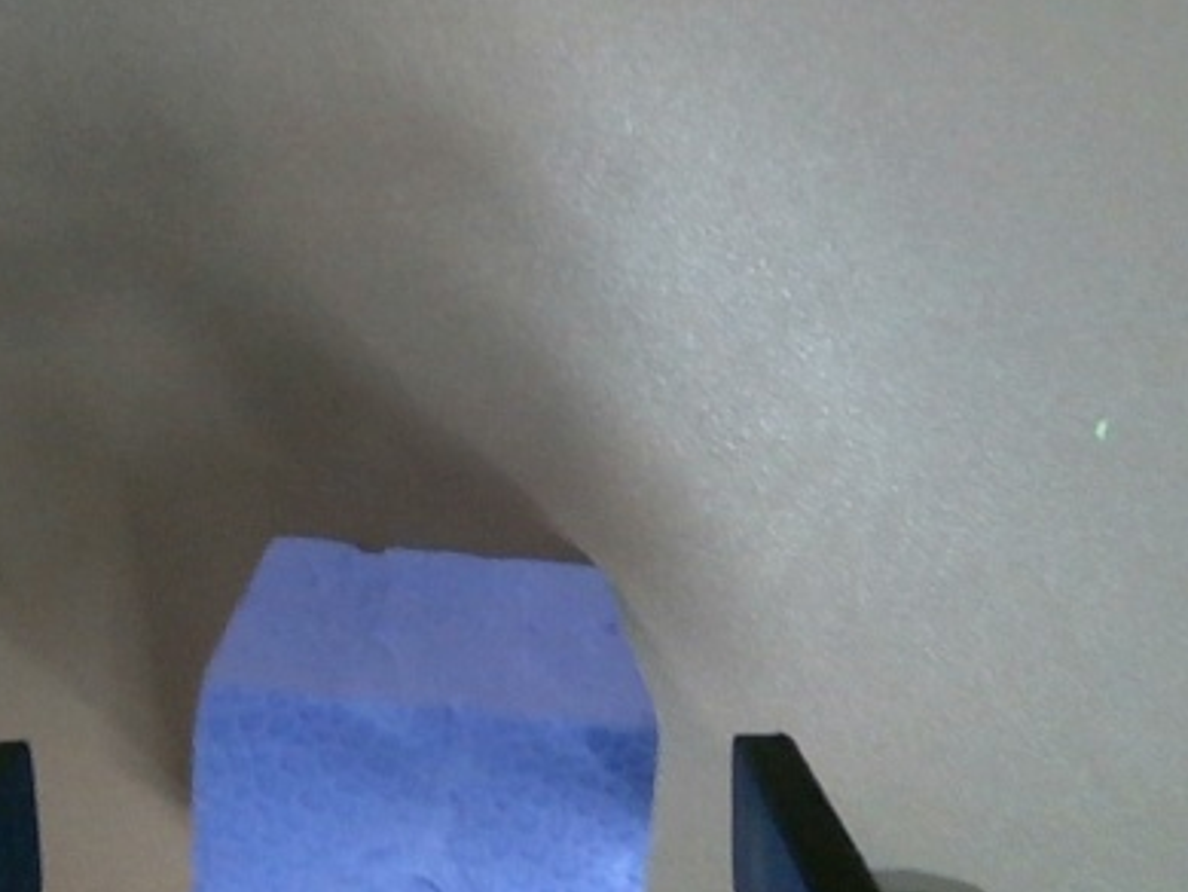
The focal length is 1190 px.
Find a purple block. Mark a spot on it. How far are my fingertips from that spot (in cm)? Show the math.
Where the fingertips would meet: pixel (387, 753), depth ~ 16.4 cm
Purple block: pixel (429, 722), depth ~ 14.8 cm
Forward = object depth - fingertip depth = 14.8 - 16.4 = -1.6 cm
Right of the fingertips ~ 0.6 cm
Down from the fingertips ~ -0.9 cm
Straight-line distance = sqrt(forward**2 + right**2 + down**2) = sqrt((-1.6)**2 + 0.6**2 + (-0.9)**2) = 1.9 cm
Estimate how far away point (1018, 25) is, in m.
0.19
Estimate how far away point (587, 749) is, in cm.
14.9
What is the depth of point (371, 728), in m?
0.15
